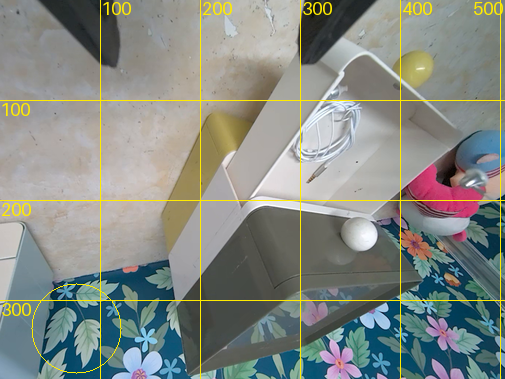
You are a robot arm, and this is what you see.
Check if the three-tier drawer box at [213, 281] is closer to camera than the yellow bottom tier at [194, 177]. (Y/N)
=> Y.
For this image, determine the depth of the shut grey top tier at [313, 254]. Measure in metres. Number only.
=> 0.206
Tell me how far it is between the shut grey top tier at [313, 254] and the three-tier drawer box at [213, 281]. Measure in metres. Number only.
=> 0.103
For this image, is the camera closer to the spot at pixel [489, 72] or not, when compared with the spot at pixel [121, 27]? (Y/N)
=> N.
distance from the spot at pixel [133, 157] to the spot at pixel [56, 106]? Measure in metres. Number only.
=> 0.096
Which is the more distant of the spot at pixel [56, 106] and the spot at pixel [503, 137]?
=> spot at pixel [503, 137]
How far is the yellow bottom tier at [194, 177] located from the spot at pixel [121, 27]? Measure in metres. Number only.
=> 0.164
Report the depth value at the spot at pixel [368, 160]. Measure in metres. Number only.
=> 0.347
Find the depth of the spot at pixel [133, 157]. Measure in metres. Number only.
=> 0.301
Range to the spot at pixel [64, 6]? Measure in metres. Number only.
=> 0.060
